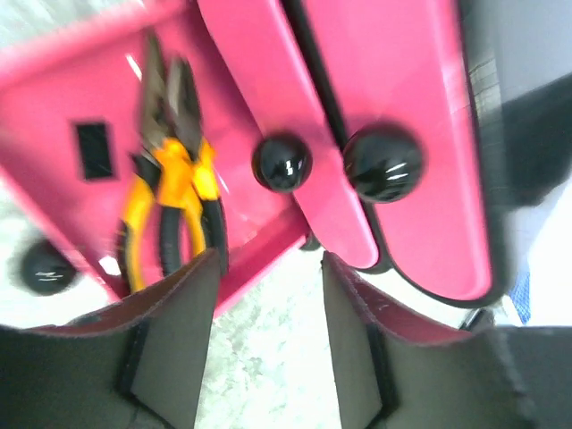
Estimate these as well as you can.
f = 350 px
As the image shows it, is the pliers at (175, 178) left or right of the knob at (382, 154)? Answer: left
With the camera as the reference point, is the pliers at (175, 178) farther or closer than the knob at (382, 154)? Answer: farther
Is the knob at (382, 154) too wide to be grasped by fingers that can open only to 4cm? Reply YES or NO. Answer: NO
